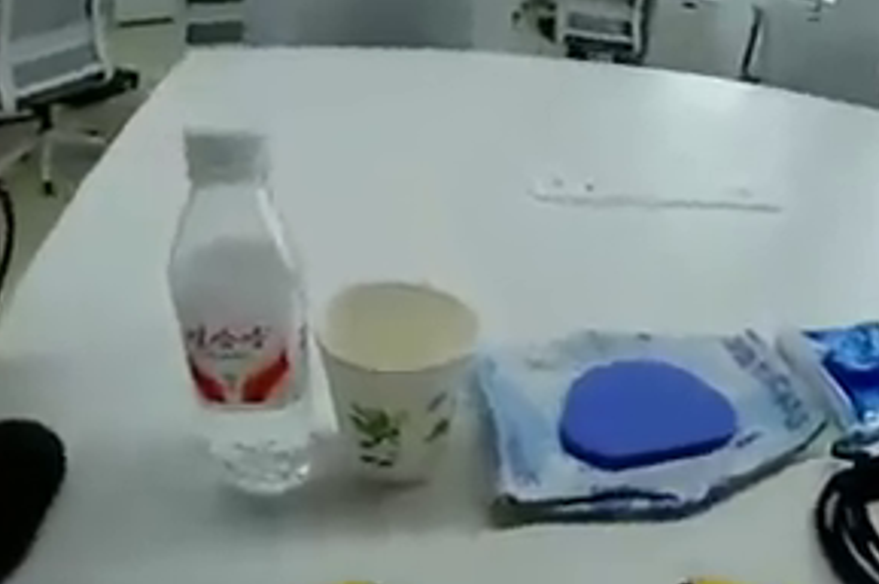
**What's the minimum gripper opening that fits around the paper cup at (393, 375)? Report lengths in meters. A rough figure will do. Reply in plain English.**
The breadth of the paper cup at (393, 375) is about 0.06 m.

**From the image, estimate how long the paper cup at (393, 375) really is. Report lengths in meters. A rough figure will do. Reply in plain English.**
Taking its longest dimension, the paper cup at (393, 375) measures about 0.09 m.

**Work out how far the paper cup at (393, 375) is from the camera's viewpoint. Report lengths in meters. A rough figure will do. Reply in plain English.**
Relative to the camera, the paper cup at (393, 375) sits at a depth of 0.25 m.

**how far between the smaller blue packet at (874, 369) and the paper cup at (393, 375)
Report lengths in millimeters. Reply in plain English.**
The distance from the smaller blue packet at (874, 369) to the paper cup at (393, 375) is 337 mm.

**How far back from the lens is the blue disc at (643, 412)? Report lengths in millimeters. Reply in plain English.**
From the lens, the blue disc at (643, 412) is about 357 mm away.

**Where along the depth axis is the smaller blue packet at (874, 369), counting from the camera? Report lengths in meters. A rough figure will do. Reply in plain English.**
From the lens, the smaller blue packet at (874, 369) is about 0.41 m away.

